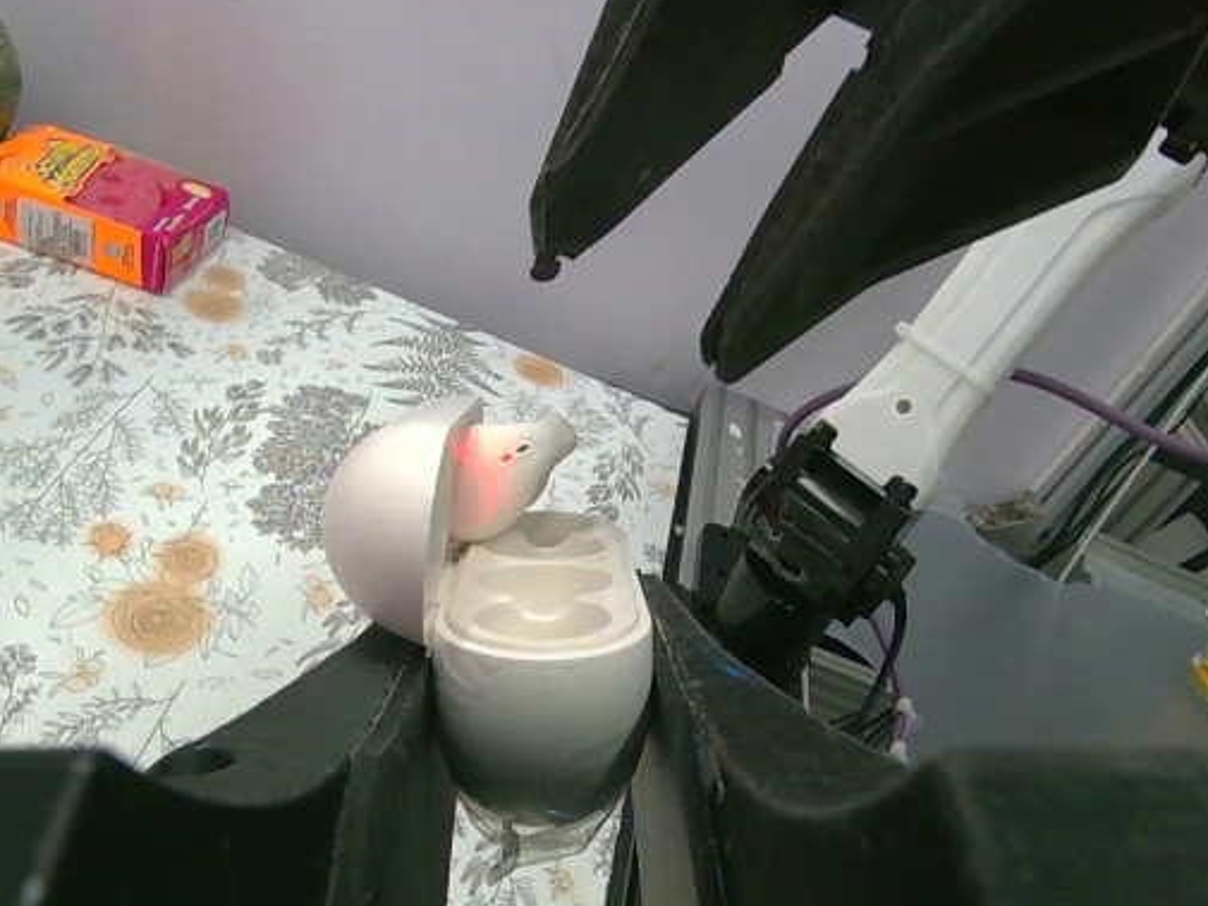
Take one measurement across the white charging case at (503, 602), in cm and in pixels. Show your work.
Actual span ≈ 5.1 cm
Opposite edges: (409, 415), (605, 806)
Span in the image = √((605 − 409)² + (806 − 415)²) = 437 px
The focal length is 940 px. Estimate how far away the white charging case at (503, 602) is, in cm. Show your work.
Distance = focal length × actual span / span in the image = 940 × 5.1 / 437 = 11.0 cm
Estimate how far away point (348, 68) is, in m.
0.692
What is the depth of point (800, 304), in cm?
12.0
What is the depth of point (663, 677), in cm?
10.2
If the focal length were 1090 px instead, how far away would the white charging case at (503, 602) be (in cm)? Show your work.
Distance = focal length × actual span / span in the image = 1090 × 5.1 / 437 = 12.7 cm
